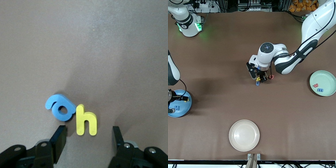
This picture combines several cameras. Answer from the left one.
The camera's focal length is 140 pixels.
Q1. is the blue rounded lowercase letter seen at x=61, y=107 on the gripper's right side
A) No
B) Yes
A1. A

